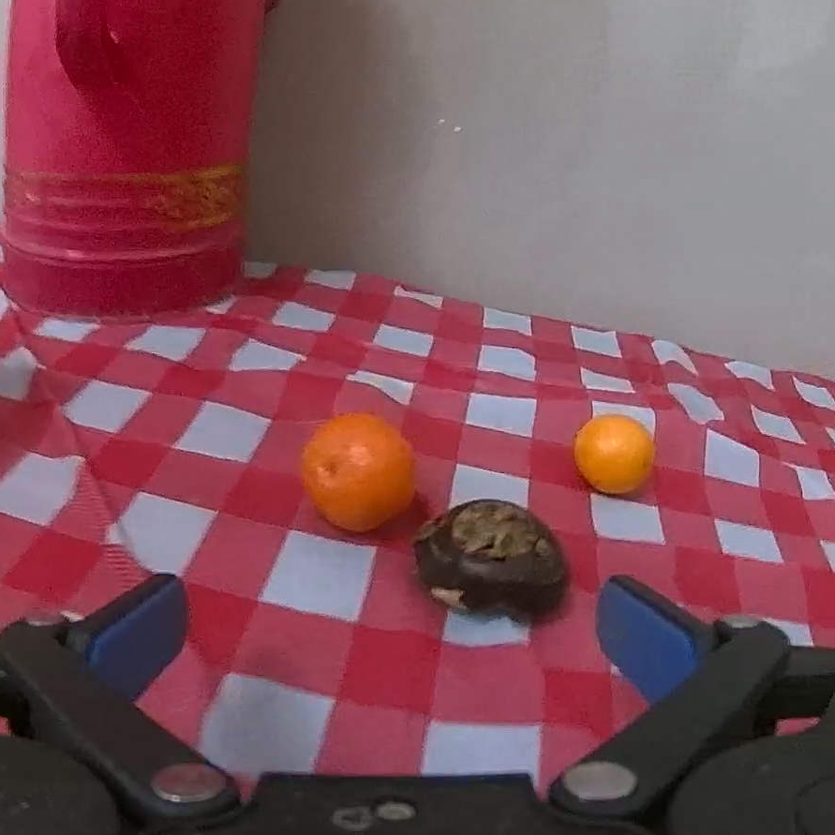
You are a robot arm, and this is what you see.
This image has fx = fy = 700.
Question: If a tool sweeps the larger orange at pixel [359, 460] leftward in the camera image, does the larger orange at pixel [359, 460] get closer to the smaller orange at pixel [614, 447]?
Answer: no

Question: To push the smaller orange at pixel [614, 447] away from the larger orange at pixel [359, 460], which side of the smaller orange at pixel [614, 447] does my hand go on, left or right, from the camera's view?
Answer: left

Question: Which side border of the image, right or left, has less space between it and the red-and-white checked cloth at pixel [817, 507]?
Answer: right

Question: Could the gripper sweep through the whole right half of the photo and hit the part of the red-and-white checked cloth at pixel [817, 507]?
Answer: yes

